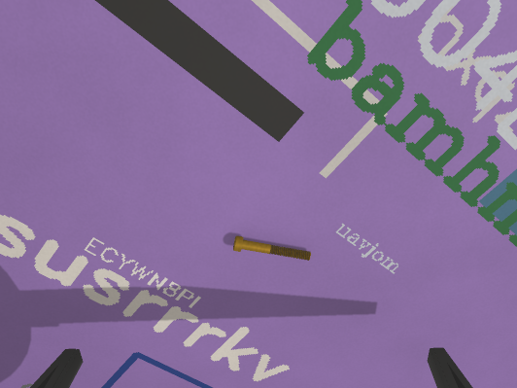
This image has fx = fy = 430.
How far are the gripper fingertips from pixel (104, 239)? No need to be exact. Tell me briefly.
Around 2 in, I'd say.
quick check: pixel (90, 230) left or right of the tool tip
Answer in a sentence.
I'd say left.
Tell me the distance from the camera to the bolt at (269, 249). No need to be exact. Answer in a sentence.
I'd estimate 5 in.
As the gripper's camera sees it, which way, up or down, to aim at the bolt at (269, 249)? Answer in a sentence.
The answer is up.
